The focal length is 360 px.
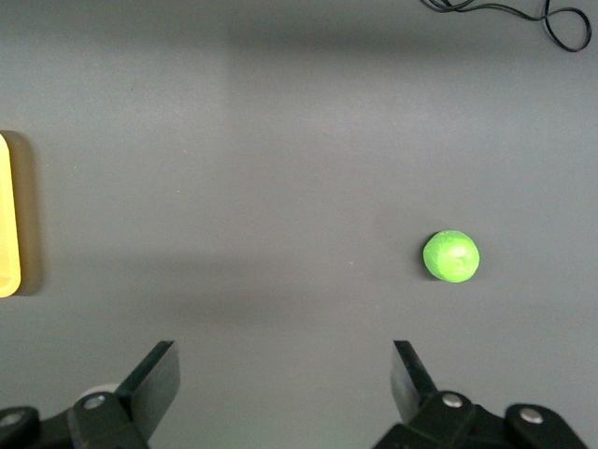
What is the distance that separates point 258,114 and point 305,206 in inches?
6.08

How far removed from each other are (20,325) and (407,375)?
2.334 feet

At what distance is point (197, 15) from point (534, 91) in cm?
50.7

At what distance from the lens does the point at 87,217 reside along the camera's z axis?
1.874ft

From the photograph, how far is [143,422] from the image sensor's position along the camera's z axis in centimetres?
11.9

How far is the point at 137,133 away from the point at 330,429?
0.58 metres

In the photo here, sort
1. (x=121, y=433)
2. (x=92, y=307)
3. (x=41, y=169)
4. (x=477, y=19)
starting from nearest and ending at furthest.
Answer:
(x=121, y=433)
(x=477, y=19)
(x=41, y=169)
(x=92, y=307)

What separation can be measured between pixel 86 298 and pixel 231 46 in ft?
1.52

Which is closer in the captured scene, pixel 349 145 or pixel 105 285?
pixel 349 145

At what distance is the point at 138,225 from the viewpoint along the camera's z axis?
0.57 m

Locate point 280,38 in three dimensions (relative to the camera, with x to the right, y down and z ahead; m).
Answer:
(-0.030, -0.272, 0.523)

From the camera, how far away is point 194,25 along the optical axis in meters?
0.52

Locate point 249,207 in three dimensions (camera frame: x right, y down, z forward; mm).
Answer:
(-80, -29, 564)

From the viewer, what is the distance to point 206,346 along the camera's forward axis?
60.4 centimetres

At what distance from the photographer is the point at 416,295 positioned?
582 mm

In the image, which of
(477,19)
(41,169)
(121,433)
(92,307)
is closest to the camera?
(121,433)

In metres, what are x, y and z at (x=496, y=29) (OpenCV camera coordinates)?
(0.282, -0.283, 0.516)

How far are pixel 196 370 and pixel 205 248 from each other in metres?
0.21

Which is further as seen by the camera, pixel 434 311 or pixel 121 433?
pixel 434 311

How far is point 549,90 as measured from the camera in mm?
528

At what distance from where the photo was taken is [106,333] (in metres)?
0.60

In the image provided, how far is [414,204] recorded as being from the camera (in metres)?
0.56

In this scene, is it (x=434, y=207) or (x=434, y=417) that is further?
(x=434, y=207)
